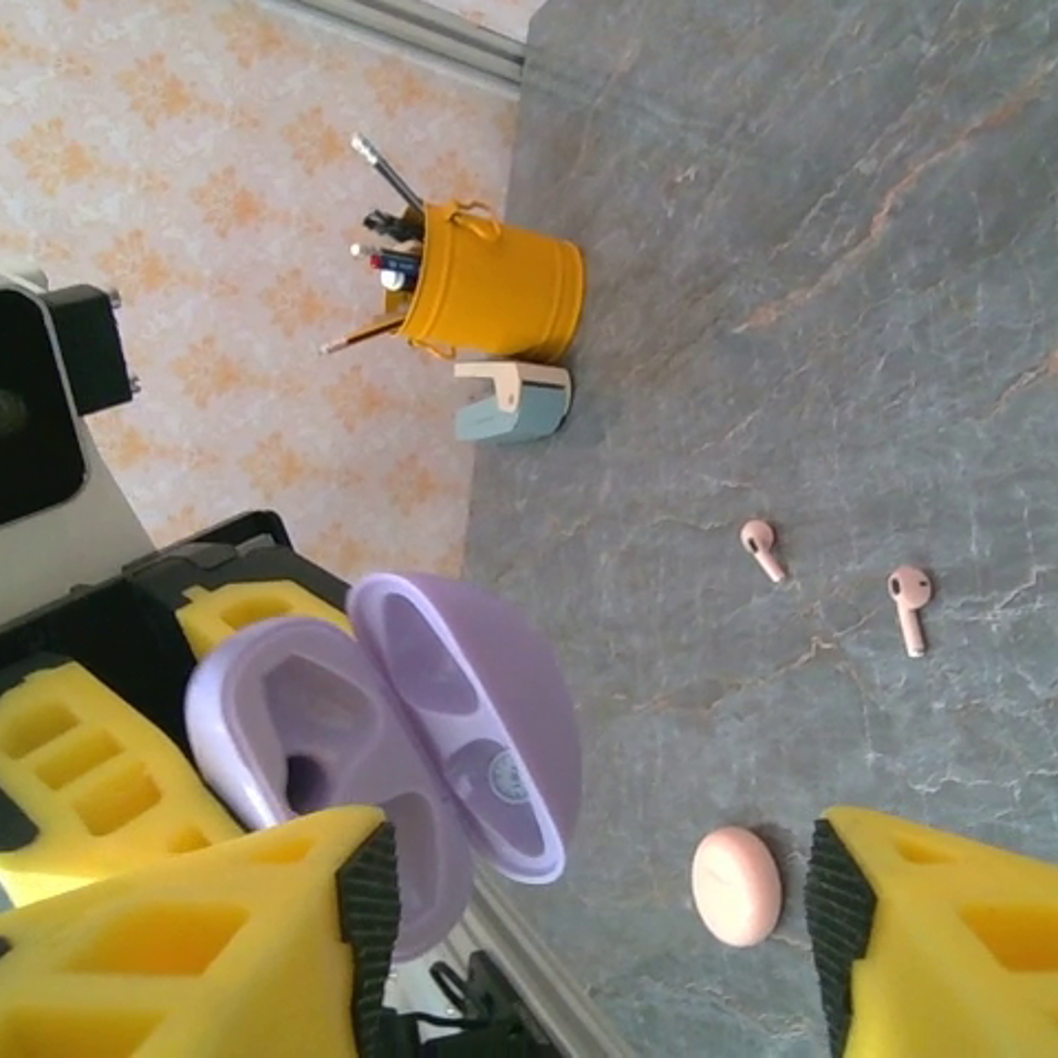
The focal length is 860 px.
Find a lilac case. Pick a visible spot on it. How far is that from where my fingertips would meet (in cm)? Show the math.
Where the fingertips would meet: at (603, 845), depth ≈ 9.3 cm
Lilac case: at (437, 717), depth ≈ 12.3 cm
Forward = object depth - fingertip depth = 12.3 - 9.3 = 3.0 cm
Right of the fingertips ≈ -2.3 cm
Down from the fingertips ≈ -0.7 cm
Distance = sqrt(forward^2 + right^2 + down^2) = sqrt(3.0^2 + (-2.3)^2 + (-0.7)^2) = 3.8 cm
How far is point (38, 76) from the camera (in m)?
0.647
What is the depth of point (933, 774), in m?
0.311
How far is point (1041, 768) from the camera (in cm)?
27.5
